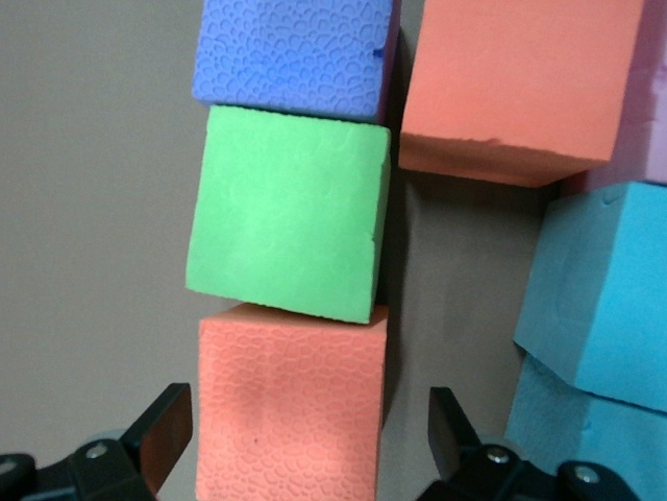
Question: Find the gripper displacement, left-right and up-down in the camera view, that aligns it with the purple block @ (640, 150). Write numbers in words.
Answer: Ten centimetres to the right and ten centimetres up.

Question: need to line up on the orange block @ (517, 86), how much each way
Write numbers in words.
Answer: Six centimetres to the right and eleven centimetres up.

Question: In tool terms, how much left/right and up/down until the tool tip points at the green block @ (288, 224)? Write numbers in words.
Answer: Zero centimetres to the left and seven centimetres up.

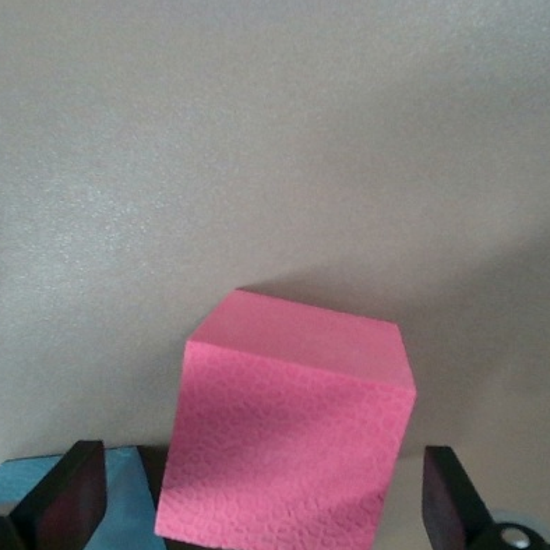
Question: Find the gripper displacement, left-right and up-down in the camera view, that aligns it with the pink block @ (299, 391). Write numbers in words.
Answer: One centimetre to the right and three centimetres up.

